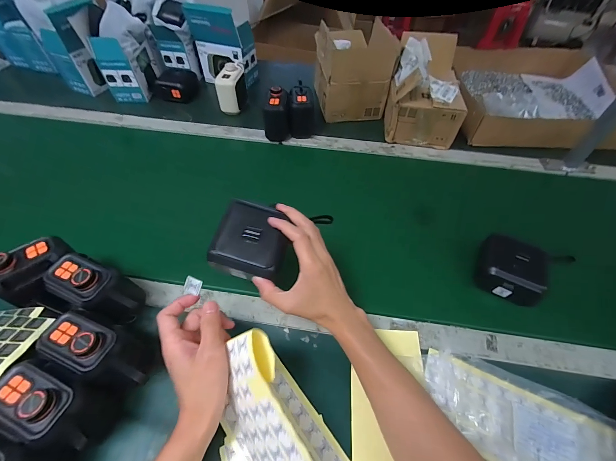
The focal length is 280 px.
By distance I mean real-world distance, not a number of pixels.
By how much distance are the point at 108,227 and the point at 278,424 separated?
107.7 centimetres

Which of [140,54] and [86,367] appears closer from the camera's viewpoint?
[86,367]

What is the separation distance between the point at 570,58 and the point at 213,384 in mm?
1252

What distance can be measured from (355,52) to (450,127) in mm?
271

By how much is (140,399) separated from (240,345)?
17.9 cm

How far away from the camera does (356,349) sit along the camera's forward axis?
1.041 feet

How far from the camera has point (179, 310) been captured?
1.037 feet

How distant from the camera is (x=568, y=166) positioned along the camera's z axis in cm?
63.2

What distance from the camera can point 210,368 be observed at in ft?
0.923

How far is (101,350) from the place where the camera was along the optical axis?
0.296 metres

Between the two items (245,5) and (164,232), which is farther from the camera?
(245,5)

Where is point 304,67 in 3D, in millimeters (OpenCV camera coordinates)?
(-13, -573, 980)

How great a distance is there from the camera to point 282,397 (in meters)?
0.347

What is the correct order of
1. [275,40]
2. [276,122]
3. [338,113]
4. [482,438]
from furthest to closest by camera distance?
1. [275,40]
2. [338,113]
3. [276,122]
4. [482,438]

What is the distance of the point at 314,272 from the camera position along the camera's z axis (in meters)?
0.318

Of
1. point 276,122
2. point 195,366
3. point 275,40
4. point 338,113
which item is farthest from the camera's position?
point 275,40

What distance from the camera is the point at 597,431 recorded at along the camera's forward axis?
32.2 cm

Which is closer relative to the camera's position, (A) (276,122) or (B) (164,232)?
(A) (276,122)

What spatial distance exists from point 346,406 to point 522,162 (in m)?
0.673

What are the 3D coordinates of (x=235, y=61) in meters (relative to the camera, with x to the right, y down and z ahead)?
(-0.193, -0.450, 0.741)

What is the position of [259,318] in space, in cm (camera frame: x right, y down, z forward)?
(-7.2, 13.0, 41.2)

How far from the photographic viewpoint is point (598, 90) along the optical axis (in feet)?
2.620

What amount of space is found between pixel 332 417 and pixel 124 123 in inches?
32.04
